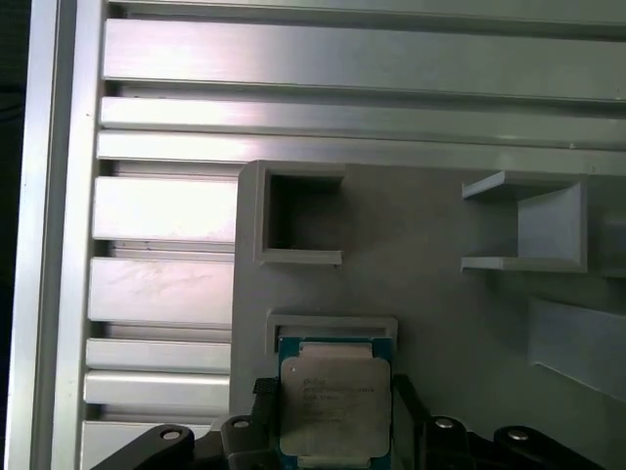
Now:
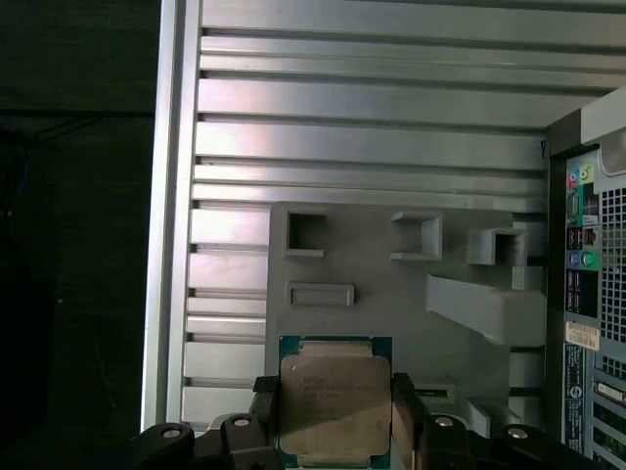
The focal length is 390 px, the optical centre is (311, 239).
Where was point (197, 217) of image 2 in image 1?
[105, 194]
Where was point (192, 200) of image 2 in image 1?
[98, 160]
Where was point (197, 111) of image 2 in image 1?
[108, 1]
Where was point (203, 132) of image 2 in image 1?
[122, 38]
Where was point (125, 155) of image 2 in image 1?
hidden
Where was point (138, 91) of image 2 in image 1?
hidden
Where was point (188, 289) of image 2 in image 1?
[89, 322]
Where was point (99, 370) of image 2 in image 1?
hidden
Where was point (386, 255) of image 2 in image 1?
[456, 260]
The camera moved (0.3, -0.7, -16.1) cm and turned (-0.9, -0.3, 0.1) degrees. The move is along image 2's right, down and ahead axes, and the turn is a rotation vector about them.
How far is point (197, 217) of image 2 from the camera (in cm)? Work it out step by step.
Same point in image 1: (105, 194)
Lens distortion: small
Corrected for the turn = (105, 194) rotated by (0.9, 0.3, -0.1) degrees = (107, 188)
Disparity in x = 107 - 197 = -90 px
Pixels from centre = 107 - 311 = -204 px
Depth = (focal length * move right - pixels from centre * move ahead) / disparity = (390 * 0.3 - (-204) * (-16.1)) / (-90) = (117 - 3284.4) / (-90) = -3167.4 / (-90) = 35.2 cm
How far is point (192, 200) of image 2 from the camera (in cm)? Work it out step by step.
Same point in image 1: (98, 160)
Lens distortion: small
Corrected for the turn = (98, 160) rotated by (0.9, 0.3, -0.1) degrees = (100, 154)
Disparity in x = 100 - 192 = -92 px
Pixels from centre = 100 - 311 = -211 px
Depth = (focal length * move right - pixels from centre * move ahead) / disparity = (390 * 0.3 - (-211) * (-16.1)) / (-92) = (117 - 3397.1) / (-92) = -3280.1 / (-92) = 35.7 cm
